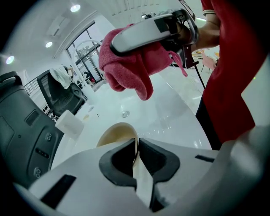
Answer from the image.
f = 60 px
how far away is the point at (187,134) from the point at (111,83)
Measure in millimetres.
164 millimetres

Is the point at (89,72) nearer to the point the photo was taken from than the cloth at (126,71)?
no

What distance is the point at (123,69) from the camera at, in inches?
2.9 inches

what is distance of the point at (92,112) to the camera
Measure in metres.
0.291 metres

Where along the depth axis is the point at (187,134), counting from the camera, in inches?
3.9 inches

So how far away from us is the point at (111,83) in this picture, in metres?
0.088 metres

